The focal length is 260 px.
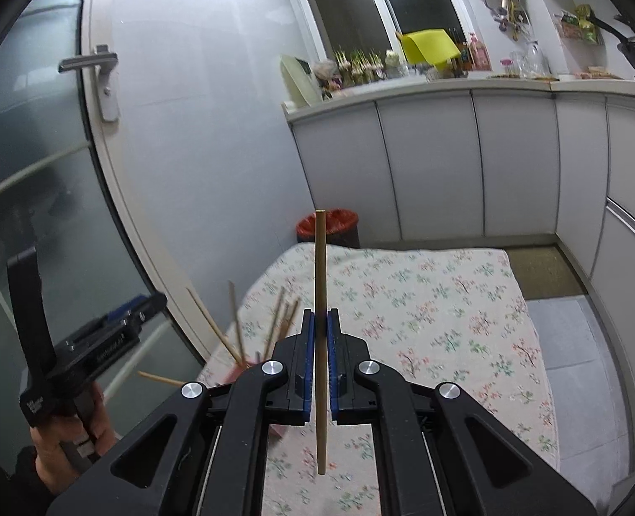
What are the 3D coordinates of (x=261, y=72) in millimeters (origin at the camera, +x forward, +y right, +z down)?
(864, -241, -782)

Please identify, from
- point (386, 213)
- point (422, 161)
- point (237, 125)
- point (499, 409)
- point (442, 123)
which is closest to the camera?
point (499, 409)

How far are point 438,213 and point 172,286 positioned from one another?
1033 mm

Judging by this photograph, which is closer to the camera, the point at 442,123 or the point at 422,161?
the point at 442,123

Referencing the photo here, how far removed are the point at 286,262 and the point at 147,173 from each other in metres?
0.438

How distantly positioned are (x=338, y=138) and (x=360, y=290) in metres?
0.745

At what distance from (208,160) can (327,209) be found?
0.674m

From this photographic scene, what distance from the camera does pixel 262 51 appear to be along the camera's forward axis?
0.859m

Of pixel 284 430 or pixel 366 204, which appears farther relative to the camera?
pixel 366 204

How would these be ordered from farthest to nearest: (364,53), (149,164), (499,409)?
(364,53) > (149,164) > (499,409)

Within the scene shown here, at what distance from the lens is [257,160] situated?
87.1 centimetres

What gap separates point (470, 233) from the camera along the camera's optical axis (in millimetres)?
1021

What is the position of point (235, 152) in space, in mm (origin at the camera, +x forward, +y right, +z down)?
(769, -271, -347)

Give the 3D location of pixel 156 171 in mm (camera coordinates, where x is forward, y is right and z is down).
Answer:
(516, -393, -208)

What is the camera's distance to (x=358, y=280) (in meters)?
0.602

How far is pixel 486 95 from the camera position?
2.254 ft

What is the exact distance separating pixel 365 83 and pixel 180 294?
5.041 feet

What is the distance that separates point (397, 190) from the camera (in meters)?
1.053

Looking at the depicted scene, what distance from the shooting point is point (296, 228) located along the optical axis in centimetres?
109.5

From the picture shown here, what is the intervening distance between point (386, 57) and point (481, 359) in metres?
1.637

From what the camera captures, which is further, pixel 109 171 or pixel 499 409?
pixel 109 171

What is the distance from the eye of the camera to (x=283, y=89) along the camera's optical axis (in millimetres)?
1010

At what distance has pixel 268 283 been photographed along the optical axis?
0.644 metres
